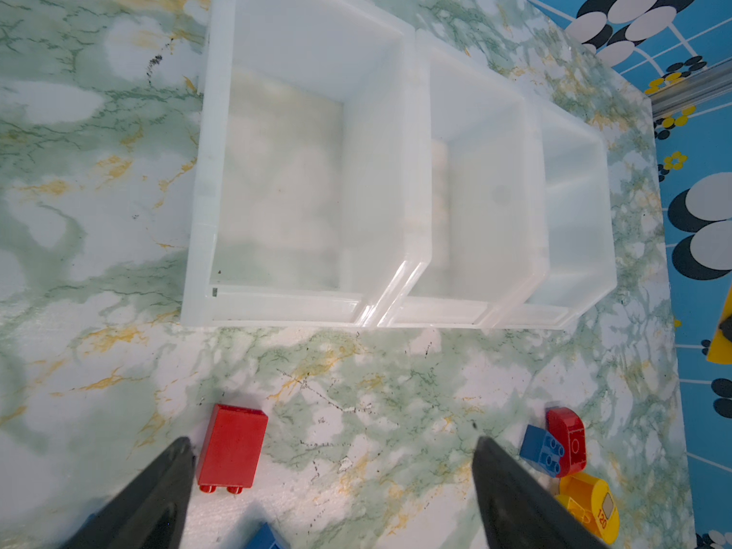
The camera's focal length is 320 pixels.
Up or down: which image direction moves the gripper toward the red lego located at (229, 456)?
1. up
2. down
2. down
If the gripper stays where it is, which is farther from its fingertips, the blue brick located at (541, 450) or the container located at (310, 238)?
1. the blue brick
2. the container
1. the blue brick
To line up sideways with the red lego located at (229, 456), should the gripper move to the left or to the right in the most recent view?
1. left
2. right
1. left
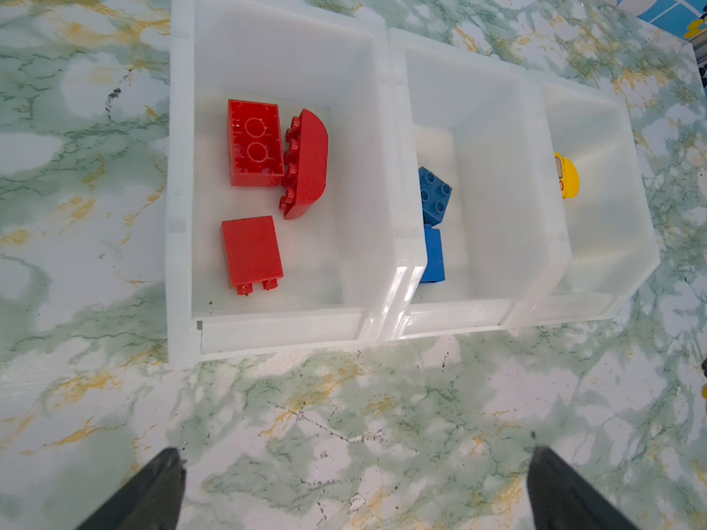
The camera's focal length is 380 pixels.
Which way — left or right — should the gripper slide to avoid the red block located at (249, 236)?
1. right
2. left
1. right
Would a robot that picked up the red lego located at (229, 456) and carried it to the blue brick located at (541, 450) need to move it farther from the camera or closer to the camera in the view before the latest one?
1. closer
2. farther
2. farther
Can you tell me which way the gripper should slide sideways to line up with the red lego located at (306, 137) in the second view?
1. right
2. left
2. left
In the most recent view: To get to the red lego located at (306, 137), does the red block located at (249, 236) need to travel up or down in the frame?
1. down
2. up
2. up
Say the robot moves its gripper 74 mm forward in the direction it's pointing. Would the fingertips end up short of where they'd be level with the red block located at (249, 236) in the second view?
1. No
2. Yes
2. Yes
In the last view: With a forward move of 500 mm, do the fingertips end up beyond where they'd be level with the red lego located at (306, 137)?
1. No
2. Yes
2. Yes
